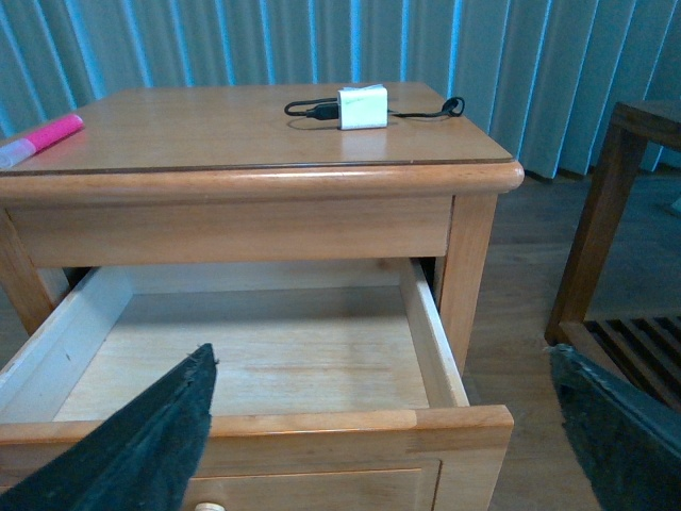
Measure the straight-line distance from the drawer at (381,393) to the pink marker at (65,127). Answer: 408 mm.
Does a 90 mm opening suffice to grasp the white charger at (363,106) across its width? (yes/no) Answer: Yes.
